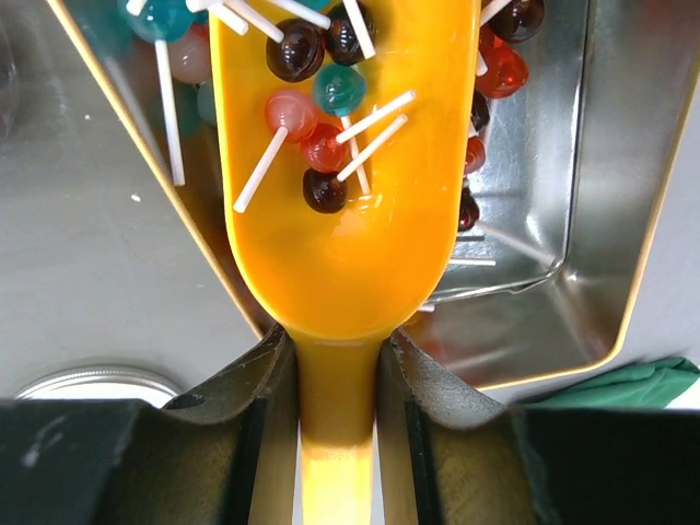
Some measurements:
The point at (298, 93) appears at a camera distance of 114 millimeters.
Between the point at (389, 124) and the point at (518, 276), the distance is 123 millimeters.
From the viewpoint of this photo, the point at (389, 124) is 123 millimeters away.
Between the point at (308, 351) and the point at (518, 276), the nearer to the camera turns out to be the point at (308, 351).
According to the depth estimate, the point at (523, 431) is 35 millimeters from the camera.
